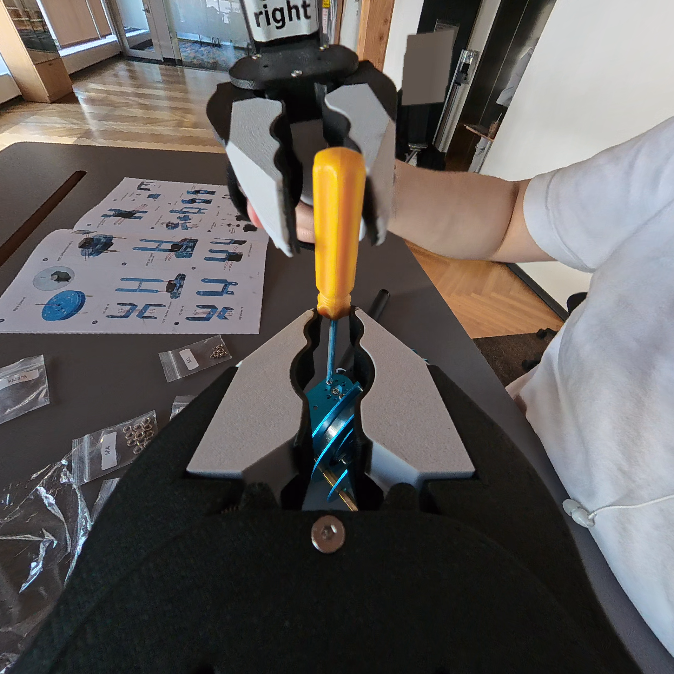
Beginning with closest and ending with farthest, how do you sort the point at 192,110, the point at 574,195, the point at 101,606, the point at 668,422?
1. the point at 101,606
2. the point at 668,422
3. the point at 574,195
4. the point at 192,110

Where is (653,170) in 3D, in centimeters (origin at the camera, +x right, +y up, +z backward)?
(26.2, 13.8, -23.4)

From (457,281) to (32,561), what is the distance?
262.7 centimetres

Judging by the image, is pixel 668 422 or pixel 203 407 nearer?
pixel 203 407

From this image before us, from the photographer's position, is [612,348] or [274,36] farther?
[612,348]

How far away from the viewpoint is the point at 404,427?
74 millimetres

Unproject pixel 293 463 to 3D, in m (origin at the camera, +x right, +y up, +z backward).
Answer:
(-0.011, -0.032, -0.072)

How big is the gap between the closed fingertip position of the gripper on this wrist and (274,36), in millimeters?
167

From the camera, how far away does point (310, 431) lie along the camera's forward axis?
78 millimetres

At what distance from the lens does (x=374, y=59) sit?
2033 millimetres

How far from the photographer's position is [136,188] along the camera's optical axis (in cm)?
53.7

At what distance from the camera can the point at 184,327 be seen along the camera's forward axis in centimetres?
32.8

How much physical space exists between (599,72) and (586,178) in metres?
2.67

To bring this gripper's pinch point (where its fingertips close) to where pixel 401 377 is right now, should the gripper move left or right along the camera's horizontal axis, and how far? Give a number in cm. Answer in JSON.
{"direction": "right", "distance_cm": 2.1}

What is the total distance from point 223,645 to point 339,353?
29.3 centimetres

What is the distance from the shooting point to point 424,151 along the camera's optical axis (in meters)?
2.98

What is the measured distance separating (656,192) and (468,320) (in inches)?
78.05

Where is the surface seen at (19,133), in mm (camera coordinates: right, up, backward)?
(-3765, 2408, -3353)

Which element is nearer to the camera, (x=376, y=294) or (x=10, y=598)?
(x=10, y=598)

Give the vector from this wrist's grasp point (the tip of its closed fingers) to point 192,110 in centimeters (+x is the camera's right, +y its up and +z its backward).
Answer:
(-251.7, 393.1, -476.3)

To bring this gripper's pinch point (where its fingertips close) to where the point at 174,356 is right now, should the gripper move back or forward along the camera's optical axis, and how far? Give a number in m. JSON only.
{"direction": "forward", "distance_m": 0.145}

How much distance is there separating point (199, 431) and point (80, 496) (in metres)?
0.22

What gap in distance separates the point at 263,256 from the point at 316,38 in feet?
0.92

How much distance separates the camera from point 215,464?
0.216 feet

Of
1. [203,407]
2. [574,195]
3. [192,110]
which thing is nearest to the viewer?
[203,407]

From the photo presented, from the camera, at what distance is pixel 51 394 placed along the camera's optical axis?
257 mm

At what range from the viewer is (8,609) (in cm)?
16.6
